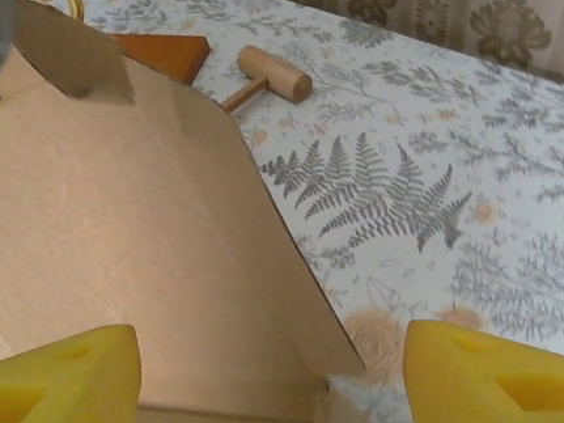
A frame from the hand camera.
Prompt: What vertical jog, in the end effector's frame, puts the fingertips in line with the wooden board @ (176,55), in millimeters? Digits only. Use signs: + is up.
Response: -54

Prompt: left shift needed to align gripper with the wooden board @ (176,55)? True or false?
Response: true

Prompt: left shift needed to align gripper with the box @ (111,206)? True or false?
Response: true

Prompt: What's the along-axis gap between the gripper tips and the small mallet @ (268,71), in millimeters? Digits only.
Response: 367

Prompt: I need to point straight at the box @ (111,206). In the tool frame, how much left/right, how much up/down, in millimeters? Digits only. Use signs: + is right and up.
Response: (-56, -23)

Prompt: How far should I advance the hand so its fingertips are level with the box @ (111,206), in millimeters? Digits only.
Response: 89

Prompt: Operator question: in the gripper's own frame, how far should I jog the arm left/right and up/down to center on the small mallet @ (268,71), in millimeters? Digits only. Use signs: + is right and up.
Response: (5, -54)

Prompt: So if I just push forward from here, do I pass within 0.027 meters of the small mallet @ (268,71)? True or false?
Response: false

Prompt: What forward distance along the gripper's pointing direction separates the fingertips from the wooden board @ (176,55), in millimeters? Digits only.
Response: 426

